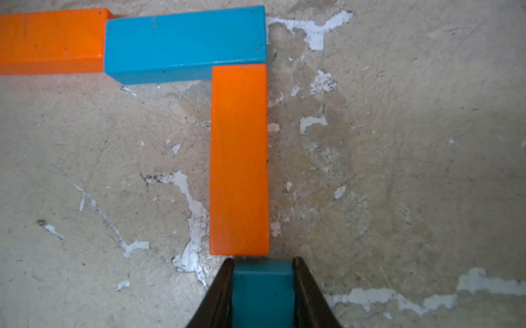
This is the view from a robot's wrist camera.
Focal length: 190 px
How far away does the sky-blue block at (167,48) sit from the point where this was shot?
9.9 cm
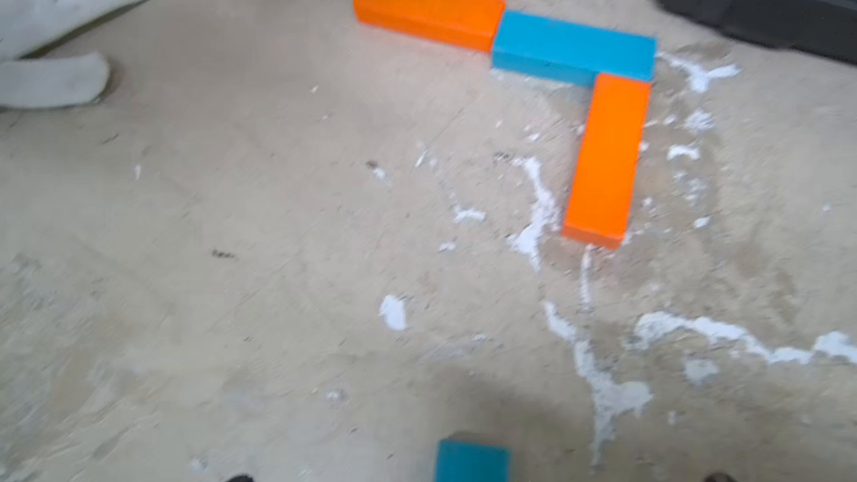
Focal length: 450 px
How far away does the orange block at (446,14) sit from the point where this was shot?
26.6 cm
